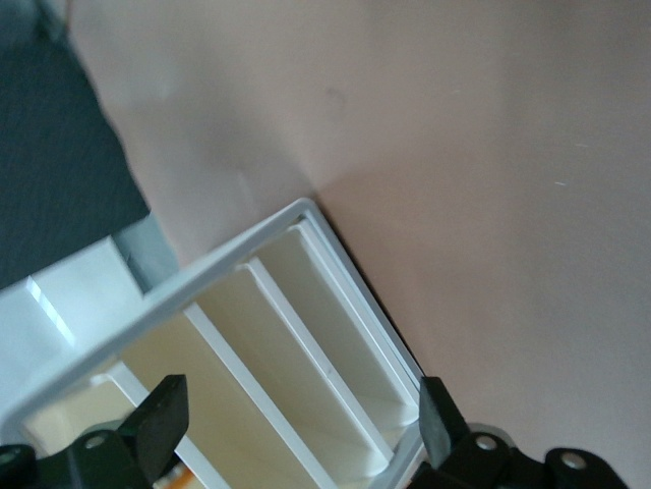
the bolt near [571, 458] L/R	right
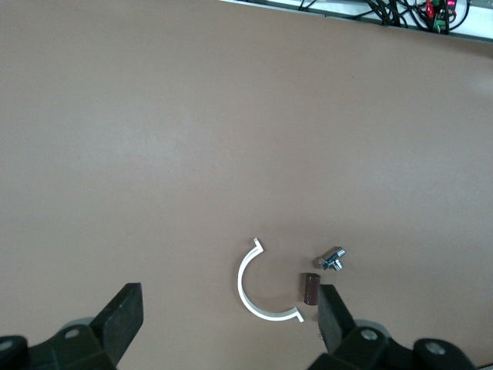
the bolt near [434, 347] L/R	right
